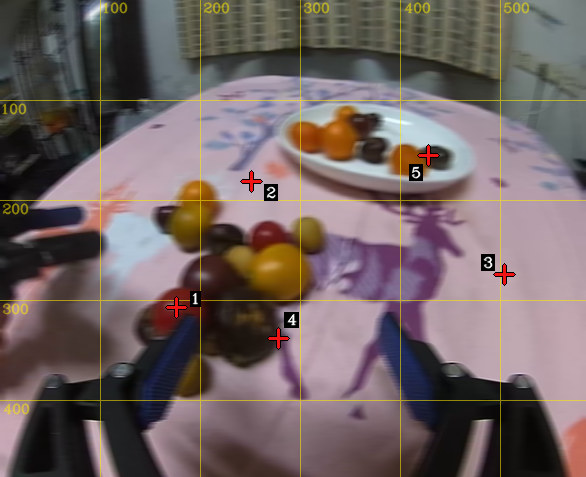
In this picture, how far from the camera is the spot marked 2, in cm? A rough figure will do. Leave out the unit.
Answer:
28
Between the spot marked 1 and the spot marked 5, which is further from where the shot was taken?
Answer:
spot marked 5
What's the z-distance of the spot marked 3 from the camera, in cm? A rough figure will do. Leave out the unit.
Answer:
17
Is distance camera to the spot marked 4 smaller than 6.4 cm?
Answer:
no
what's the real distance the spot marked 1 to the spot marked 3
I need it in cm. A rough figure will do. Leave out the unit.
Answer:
24
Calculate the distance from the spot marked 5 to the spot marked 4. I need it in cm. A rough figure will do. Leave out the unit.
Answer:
27
